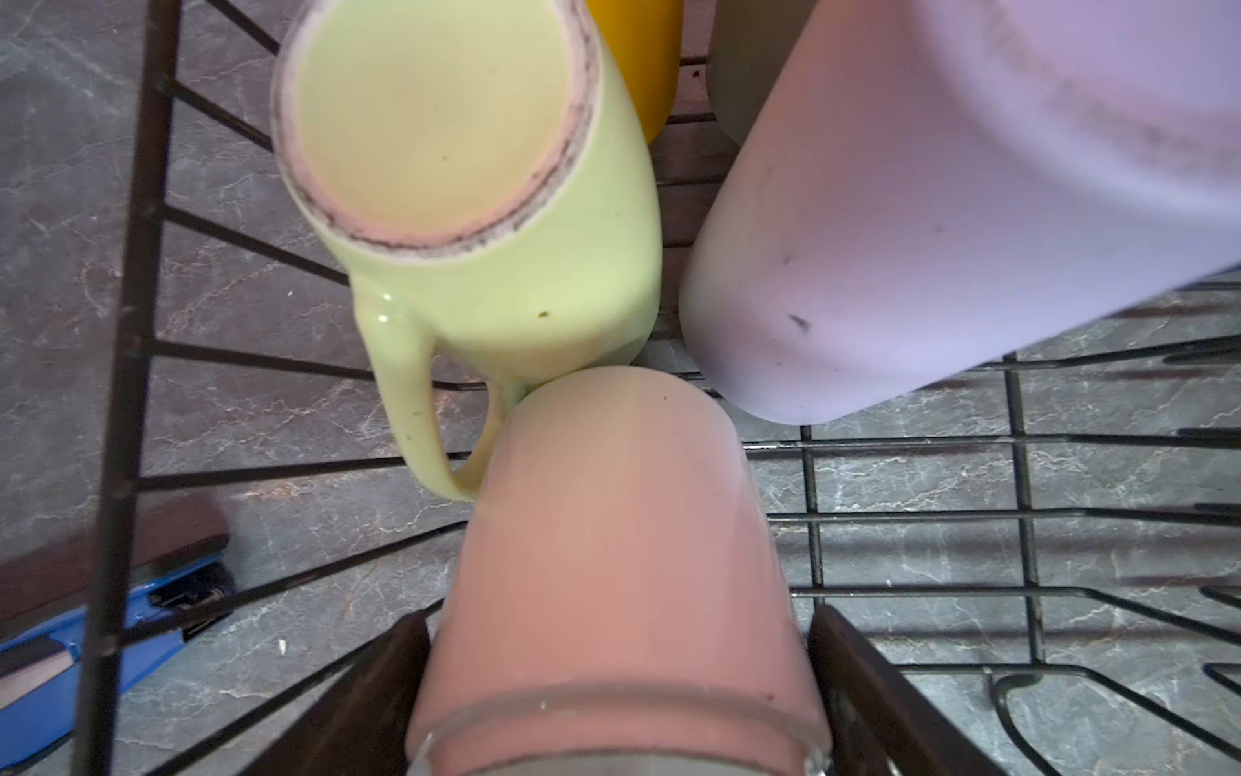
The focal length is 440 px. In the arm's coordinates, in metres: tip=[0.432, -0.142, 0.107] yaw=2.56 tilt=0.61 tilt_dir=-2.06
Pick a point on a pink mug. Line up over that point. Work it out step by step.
Pink mug: at (618, 557)
Going straight down, the gripper lands at: (611, 638)
Error right in the image ≈ 0.003 m
Error up in the image ≈ 0.021 m
Image right, in the arm's axes = (cos(yaw), sin(yaw)) = (cos(2.56), sin(2.56)) = (-0.836, 0.549)
Image up, in the arm's axes = (-sin(yaw), cos(yaw)) = (-0.549, -0.836)
Move = error right · image right + error up · image up = 0.003 · (-0.836, 0.549) + 0.021 · (-0.549, -0.836) = (-0.014, -0.016) m
Goal = tip + move = (0.432, -0.142) + (-0.014, -0.016) = (0.418, -0.158) m
Length of the move = √((-0.014)² + (-0.016)²) = 0.021 m
Lined up before the move (within 0.02 m)? 0.021 ≥ 0.02, so no
